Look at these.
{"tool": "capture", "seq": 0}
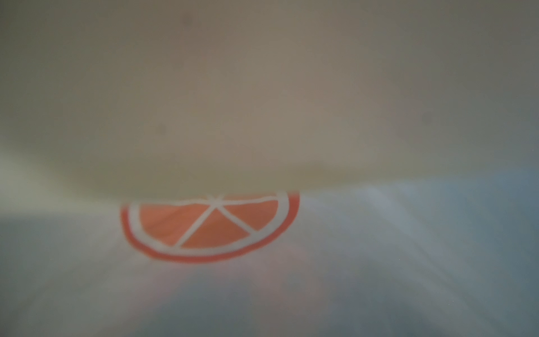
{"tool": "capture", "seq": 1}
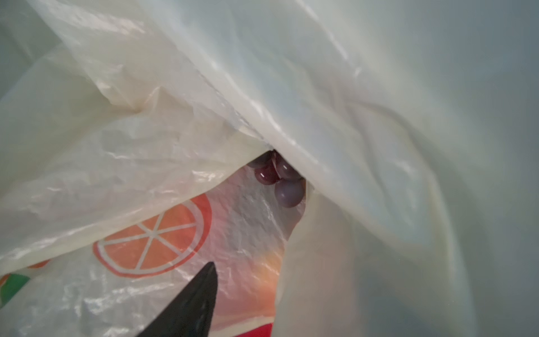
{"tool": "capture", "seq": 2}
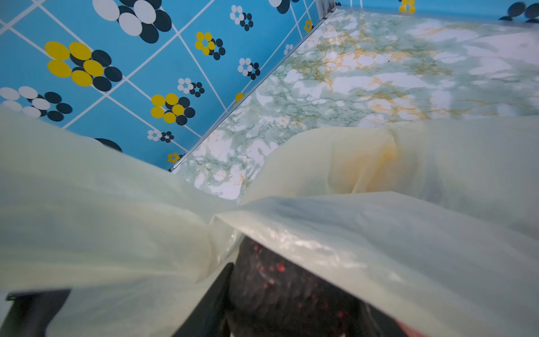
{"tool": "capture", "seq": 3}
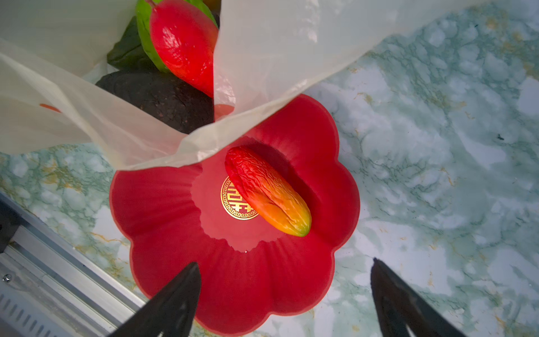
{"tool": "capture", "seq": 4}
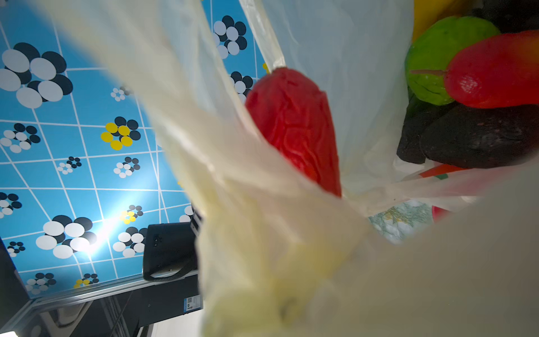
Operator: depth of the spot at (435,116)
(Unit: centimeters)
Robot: 19.9 centimeters
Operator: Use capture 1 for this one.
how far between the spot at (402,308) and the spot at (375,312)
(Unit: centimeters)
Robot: 1.2 centimeters
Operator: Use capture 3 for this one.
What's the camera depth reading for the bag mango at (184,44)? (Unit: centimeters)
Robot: 12.7 centimeters
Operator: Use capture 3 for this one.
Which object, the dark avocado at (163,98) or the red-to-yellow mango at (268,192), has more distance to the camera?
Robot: the red-to-yellow mango
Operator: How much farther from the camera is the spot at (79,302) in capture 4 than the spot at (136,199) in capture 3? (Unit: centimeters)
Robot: 46.3 centimeters
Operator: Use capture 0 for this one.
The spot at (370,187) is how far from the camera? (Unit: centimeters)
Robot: 17.4 centimeters
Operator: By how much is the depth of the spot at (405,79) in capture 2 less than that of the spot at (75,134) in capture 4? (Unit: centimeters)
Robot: 20.0 centimeters
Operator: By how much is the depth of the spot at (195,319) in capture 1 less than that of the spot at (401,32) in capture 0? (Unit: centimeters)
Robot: 8.9 centimeters
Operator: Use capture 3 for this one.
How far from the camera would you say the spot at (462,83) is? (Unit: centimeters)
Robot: 23.7 centimeters
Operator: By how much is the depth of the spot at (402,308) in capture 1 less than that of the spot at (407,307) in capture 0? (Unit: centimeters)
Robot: 10.7 centimeters
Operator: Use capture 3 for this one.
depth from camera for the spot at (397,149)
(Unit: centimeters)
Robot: 23.9 centimeters
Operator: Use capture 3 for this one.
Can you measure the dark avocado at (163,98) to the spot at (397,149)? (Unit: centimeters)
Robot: 25.8 centimeters
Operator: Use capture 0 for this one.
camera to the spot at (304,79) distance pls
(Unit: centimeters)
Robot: 16.5 centimeters
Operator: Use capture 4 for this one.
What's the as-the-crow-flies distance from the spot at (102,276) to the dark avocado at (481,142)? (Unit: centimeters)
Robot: 105.7 centimeters
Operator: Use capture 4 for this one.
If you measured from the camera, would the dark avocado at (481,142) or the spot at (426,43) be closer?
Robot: the dark avocado at (481,142)
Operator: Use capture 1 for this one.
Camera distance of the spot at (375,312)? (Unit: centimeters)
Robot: 7.3 centimeters
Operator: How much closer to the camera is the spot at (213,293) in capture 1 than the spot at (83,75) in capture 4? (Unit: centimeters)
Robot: 40.8 centimeters
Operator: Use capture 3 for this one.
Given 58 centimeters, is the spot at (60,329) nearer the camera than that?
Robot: yep
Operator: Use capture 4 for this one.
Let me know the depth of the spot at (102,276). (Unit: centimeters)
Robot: 68.6 centimeters
